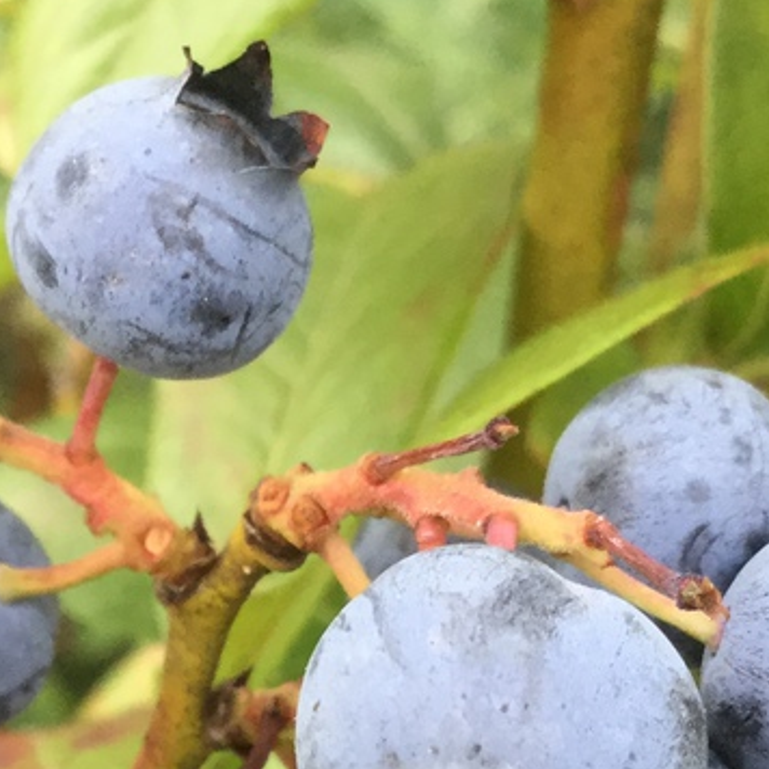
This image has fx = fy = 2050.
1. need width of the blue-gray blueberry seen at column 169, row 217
~13 mm
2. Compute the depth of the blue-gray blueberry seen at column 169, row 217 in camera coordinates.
~75 mm
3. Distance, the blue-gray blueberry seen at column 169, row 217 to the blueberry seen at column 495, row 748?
~24 mm
